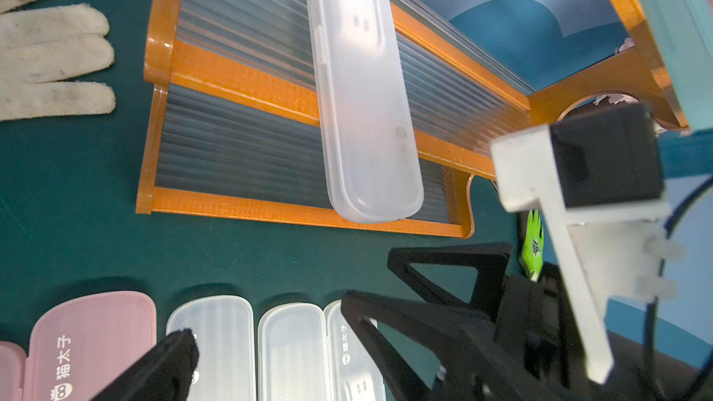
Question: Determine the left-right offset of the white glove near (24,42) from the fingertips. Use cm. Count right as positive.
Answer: -24.3

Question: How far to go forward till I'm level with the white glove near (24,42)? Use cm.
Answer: 18.1

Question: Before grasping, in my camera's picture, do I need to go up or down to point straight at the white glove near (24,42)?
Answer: up

